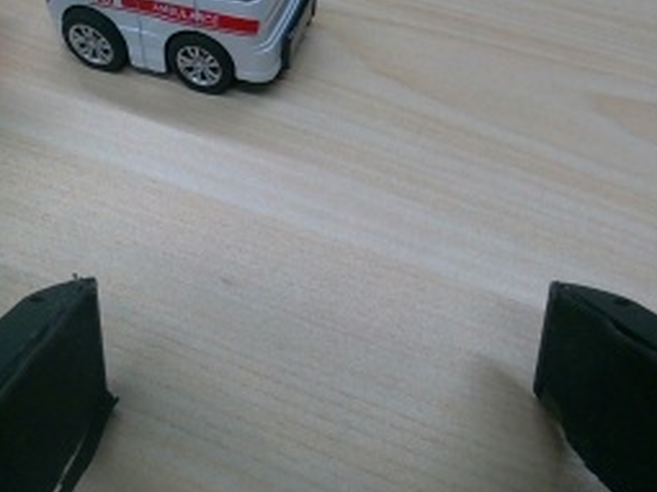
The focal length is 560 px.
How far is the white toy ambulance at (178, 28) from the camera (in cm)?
13.7
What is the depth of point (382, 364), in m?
0.106
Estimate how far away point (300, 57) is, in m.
0.148
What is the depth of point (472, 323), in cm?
11.0
